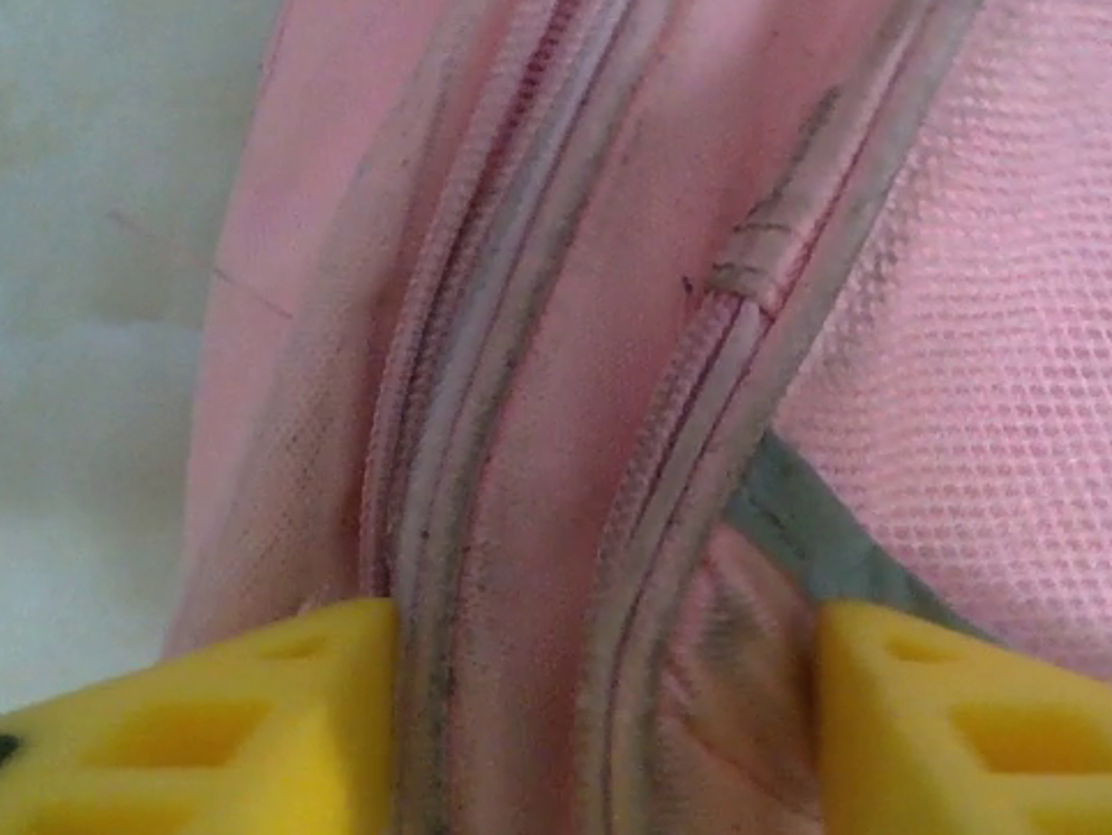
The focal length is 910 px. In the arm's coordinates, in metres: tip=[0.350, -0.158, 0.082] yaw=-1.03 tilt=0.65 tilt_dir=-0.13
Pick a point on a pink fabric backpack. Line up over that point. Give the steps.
Pink fabric backpack: at (870, 114)
Where the gripper would land: (621, 646)
Gap right in the picture ≈ 0.024 m
Gap up in the picture ≈ 0.056 m
Picture right, in the arm's axes = (cos(yaw), sin(yaw)) = (cos(-1.03), sin(-1.03)) = (0.515, -0.857)
Picture up, in the arm's axes = (-sin(yaw), cos(yaw)) = (0.857, 0.515)
Move = gap right * picture right + gap up * picture up = 0.024 * (0.515, -0.857) + 0.056 * (0.857, 0.515) = (0.060, 0.008) m
New position = tip + move = (0.350, -0.158) + (0.060, 0.008) = (0.410, -0.150) m
Distance to move = sqrt(0.060^2 + 0.008^2) = 0.061 m
Lined up to begin with (within 0.02 m)? 0.061 >= 0.02, so no
